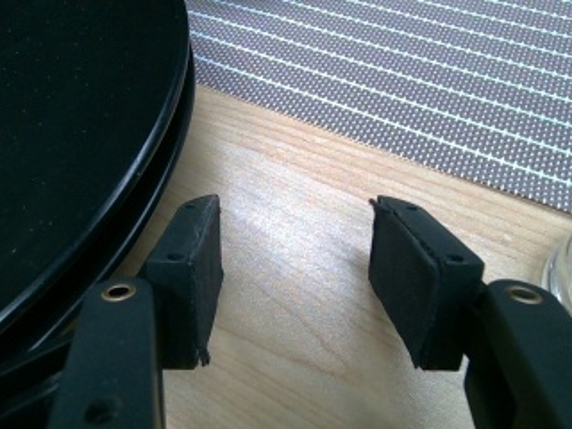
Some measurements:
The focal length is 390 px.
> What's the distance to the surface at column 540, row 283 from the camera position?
11.0cm
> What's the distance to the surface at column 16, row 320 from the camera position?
7.5cm
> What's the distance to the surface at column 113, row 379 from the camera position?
4.8cm
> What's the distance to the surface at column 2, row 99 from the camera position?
12.3cm
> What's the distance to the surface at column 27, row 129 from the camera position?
11.6cm
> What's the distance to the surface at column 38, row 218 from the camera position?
9.6cm
